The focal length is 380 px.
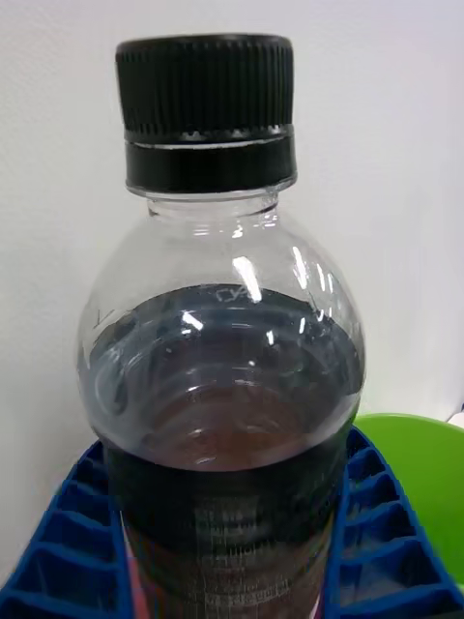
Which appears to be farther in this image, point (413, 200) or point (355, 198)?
point (413, 200)

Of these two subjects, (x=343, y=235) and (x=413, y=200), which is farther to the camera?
(x=413, y=200)

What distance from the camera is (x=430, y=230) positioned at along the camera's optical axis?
0.419 m

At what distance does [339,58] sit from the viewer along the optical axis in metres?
0.263

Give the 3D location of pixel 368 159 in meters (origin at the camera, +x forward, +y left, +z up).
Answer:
(0.313, -0.114, 0.126)

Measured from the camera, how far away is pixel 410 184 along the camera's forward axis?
14.39 inches

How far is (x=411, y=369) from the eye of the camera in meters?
0.497

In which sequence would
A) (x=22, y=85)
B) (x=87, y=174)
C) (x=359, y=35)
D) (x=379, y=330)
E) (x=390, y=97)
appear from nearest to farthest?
(x=22, y=85) < (x=87, y=174) < (x=359, y=35) < (x=390, y=97) < (x=379, y=330)

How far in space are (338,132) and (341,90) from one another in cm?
2.8

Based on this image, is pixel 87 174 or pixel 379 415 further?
pixel 379 415

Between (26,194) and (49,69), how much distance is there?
0.061m

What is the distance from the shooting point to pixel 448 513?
342 mm

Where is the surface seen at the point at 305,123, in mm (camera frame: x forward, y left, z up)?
(259, -52, 129)

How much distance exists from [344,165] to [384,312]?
17.3 centimetres

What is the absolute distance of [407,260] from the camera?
40.4cm

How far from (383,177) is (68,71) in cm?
26.1

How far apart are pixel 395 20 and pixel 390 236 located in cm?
17.2

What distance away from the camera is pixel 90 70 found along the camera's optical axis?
18.7cm

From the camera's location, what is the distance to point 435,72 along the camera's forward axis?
343 millimetres

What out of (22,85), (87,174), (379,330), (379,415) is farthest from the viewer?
(379,330)

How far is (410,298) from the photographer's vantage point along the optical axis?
0.432m

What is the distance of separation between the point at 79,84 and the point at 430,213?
1.198 feet

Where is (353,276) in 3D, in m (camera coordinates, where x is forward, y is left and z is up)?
(0.344, -0.111, 0.032)
